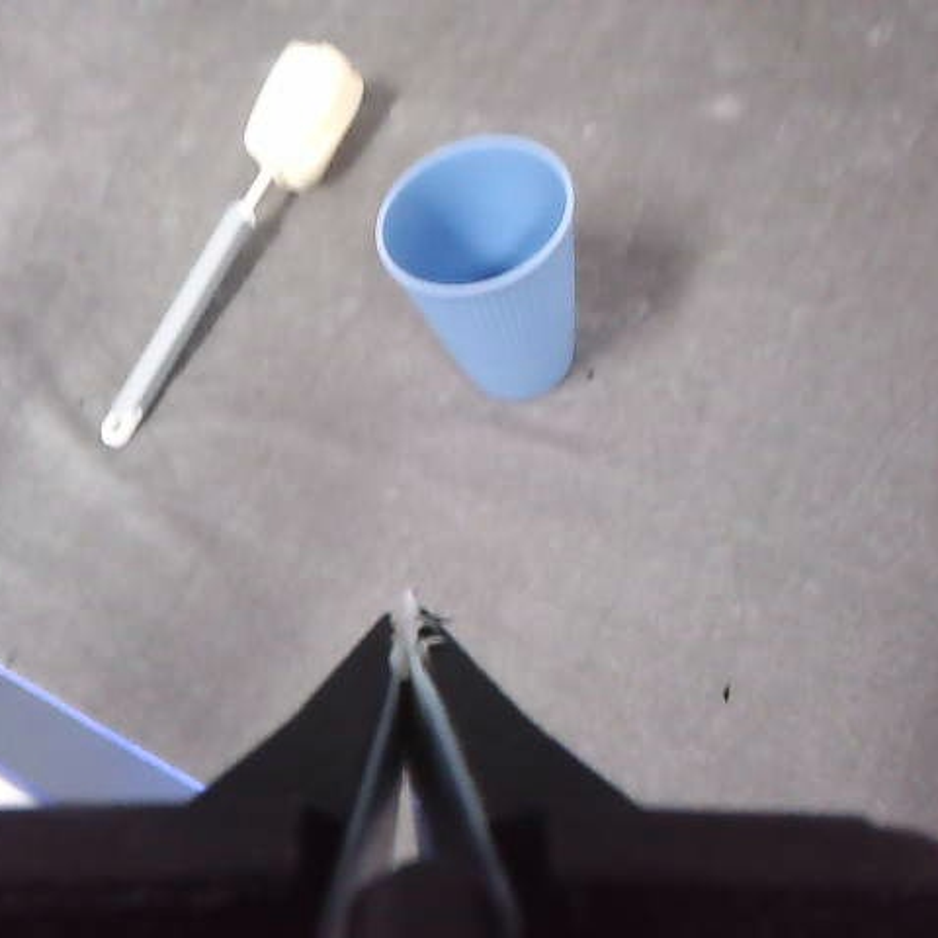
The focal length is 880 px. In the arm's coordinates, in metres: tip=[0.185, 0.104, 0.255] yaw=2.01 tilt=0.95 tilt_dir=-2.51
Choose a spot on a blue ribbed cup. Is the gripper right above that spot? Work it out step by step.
Blue ribbed cup: at (477, 223)
Where the gripper would land: (571, 864)
Offset right in the picture ≈ -0.011 m
Offset up in the picture ≈ 0.263 m
Picture right, in the arm's axes = (cos(yaw), sin(yaw)) = (cos(2.01), sin(2.01)) = (-0.425, 0.905)
Picture up, in the arm's axes = (-sin(yaw), cos(yaw)) = (-0.905, -0.425)
Move = offset right × picture right + offset up × picture up = -0.011 × (-0.425, 0.905) + 0.263 × (-0.905, -0.425) = (-0.233, -0.122) m
Goal = tip + move = (0.185, 0.104) + (-0.233, -0.122) = (-0.048, -0.018) m
Length of the move = √((-0.233)² + (-0.122)²) = 0.263 m
Lined up (within 0.02 m)? 0.263 ≥ 0.02, so no
